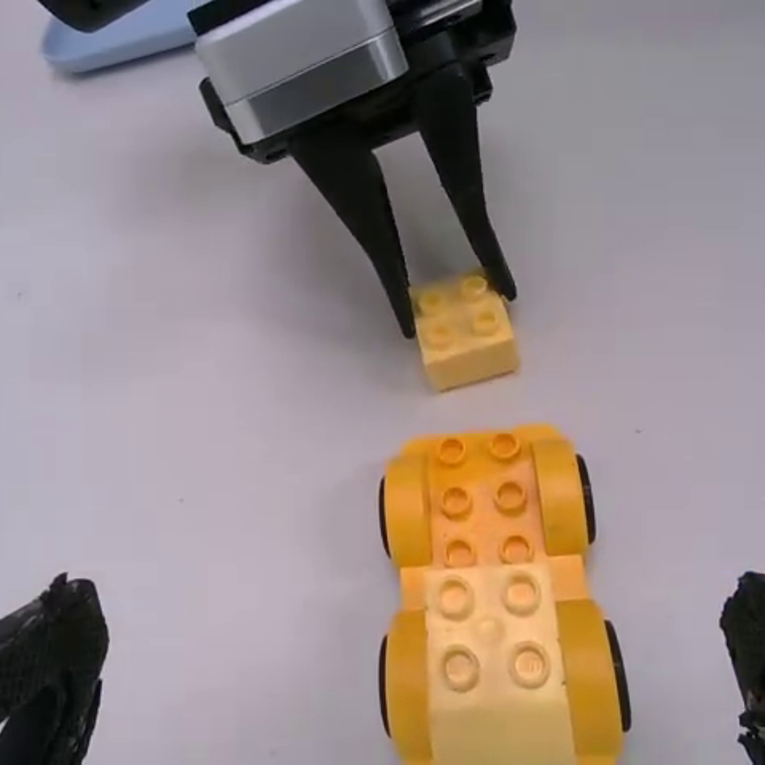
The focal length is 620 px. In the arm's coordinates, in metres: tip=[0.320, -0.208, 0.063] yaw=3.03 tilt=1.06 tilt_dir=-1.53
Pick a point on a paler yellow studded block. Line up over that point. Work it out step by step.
Paler yellow studded block: pixel (496, 631)
Going straight down, the gripper lands at: (470, 675)
Offset right in the image ~ 0.007 m
Offset up in the image ~ 0.009 m
Image right, in the arm's axes = (cos(yaw), sin(yaw)) = (cos(3.03), sin(3.03)) = (-0.994, 0.111)
Image up, in the arm's axes = (-sin(yaw), cos(yaw)) = (-0.111, -0.994)
Move = offset right * image right + offset up * image up = 0.007 * (-0.994, 0.111) + 0.009 * (-0.111, -0.994) = (-0.008, -0.008) m
New position = tip + move = (0.320, -0.208) + (-0.008, -0.008) = (0.312, -0.216) m
Distance to move = sqrt((-0.008)**2 + (-0.008)**2) = 0.011 m
Already lined up (within 0.02 m)? 0.011 < 0.02, so yes
